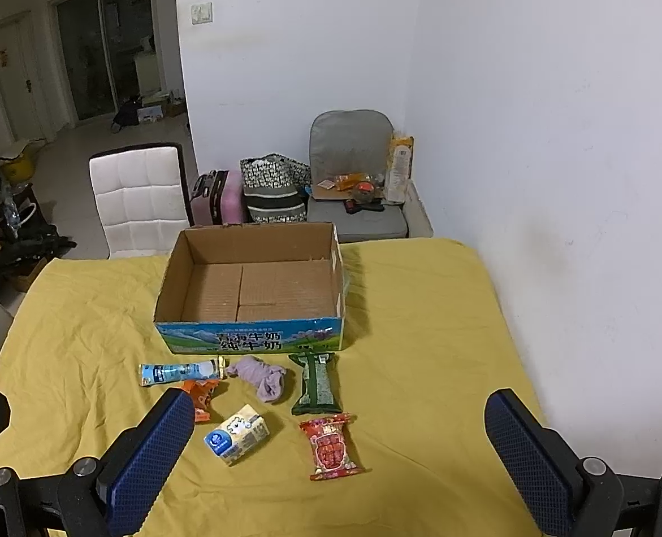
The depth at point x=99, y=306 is 66 cm.
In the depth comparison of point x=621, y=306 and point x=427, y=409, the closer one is point x=621, y=306.
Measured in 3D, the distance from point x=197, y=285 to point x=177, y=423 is 67 cm.
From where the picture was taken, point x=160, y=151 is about 102 cm away.
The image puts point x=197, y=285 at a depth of 72 cm.
